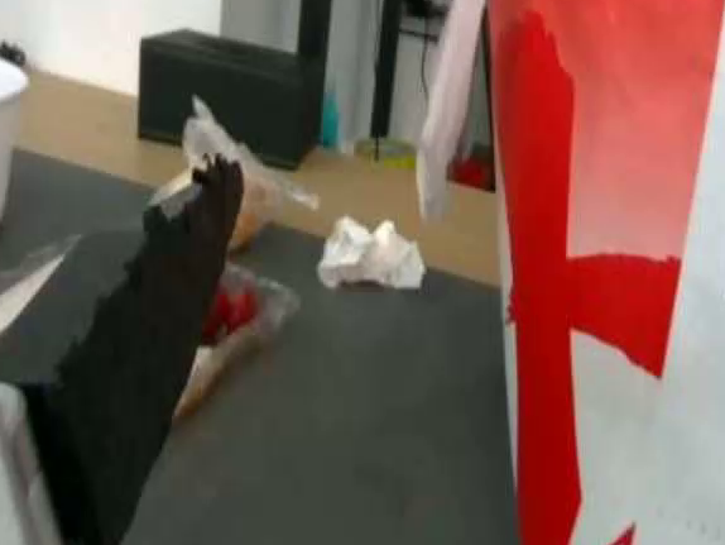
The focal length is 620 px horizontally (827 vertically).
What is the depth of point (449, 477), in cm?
37.5
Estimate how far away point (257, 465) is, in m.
0.351
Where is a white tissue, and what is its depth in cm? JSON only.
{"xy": [383, 257], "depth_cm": 55.7}
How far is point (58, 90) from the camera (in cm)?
87.5
